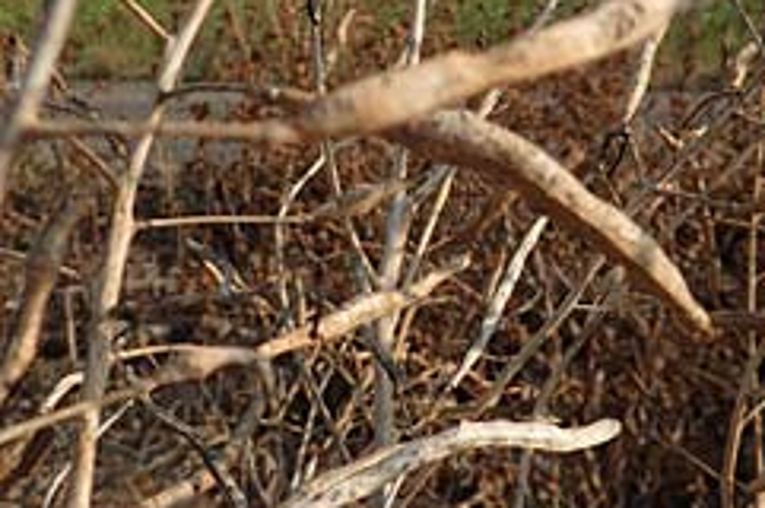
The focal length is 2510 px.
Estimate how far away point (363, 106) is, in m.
0.310
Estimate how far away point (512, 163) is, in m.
0.353
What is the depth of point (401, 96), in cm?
31.1
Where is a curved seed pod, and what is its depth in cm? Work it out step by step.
Location: (557, 201)
Opposite edges: (433, 115), (712, 328)
Span in the image = sqrt((712 - 433)**2 + (328 - 115)**2) = 351 px
Actual span ~ 5.0 cm
Distance = focal length * actual span / span in the image = 2510 * 5.0 / 351 = 35.8 cm
